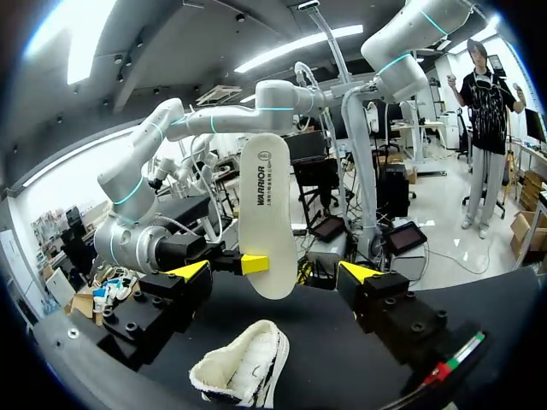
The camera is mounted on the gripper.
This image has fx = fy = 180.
The camera sees the point at <228, 80> at a depth of 4.3 m.
The camera sees the point at <325, 70> at a depth of 4.0 m.
The camera sees the point at <206, 54> at a depth of 2.7 m.
The camera sees the point at <281, 73> at a depth of 4.1 m.
The camera sees the point at <200, 149> at a depth of 1.3 m.
The camera sees the point at <268, 98> at a depth of 0.5 m.
The vector from the point at <177, 278> to the point at <281, 73> has a length of 5.4 m.
